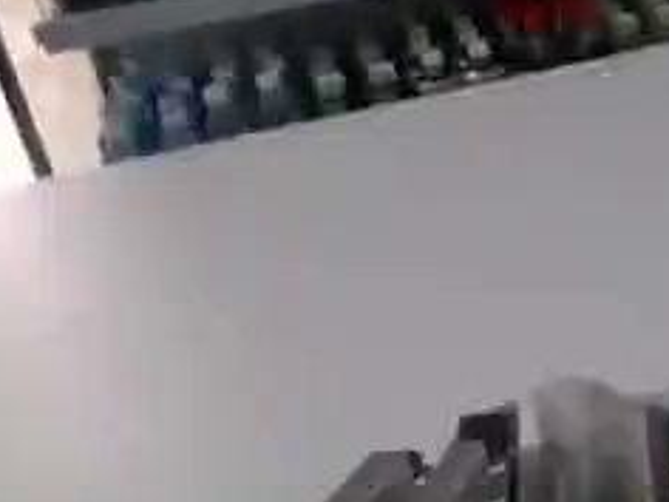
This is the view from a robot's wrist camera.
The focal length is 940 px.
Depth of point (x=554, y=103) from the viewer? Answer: Approx. 497 mm.
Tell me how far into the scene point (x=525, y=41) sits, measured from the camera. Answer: Approx. 1295 mm.
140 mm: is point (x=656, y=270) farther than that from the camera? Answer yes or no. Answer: Yes.
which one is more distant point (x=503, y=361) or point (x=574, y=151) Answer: Point (x=574, y=151).
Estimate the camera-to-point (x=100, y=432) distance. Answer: Approx. 334 mm.
